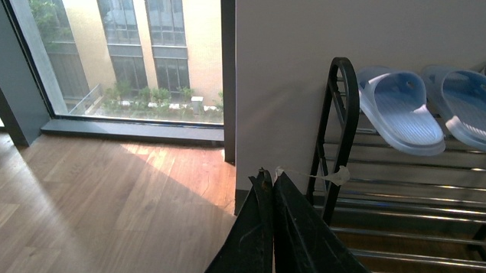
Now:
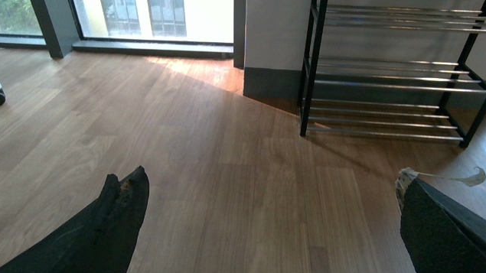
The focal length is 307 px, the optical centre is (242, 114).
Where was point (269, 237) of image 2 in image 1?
hidden
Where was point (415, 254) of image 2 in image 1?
on the gripper
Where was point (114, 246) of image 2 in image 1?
on the gripper
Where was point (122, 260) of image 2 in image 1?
on the gripper
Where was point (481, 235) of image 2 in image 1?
on the gripper
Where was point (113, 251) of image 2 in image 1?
on the gripper
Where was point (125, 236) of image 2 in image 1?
on the gripper
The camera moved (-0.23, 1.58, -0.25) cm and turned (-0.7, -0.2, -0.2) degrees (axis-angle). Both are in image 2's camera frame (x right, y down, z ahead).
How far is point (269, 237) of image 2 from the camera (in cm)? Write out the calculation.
Match in image 1: hidden, so can't triangulate
Depth ≈ 66.2 cm
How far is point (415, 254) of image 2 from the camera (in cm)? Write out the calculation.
Match in image 1: it moves with the camera, so can't triangulate
Depth ≈ 8.8 cm
